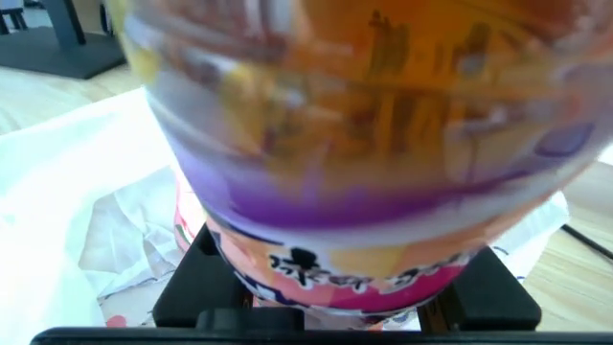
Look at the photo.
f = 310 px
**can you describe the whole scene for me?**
a shiny, rounded container with orange, purple and pink on it fills most of the view, right up by the dark gripper at the bottom. behind it there's crumpled white paper or plastic on a light wood-look surface. a dark stand-like base sits in the top left, and a bit of black cable shows on the right.

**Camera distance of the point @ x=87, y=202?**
About 22.4 cm

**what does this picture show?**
a close-up of a colorful, glossy container in front of a black gripper, with white crumpled material and a light wooden surface behind it.

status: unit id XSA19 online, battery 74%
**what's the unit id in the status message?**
it's XSA19

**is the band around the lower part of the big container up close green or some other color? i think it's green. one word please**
purple

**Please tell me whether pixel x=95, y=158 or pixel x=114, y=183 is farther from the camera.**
Pixel x=114, y=183

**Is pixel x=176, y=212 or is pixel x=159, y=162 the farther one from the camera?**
Pixel x=159, y=162

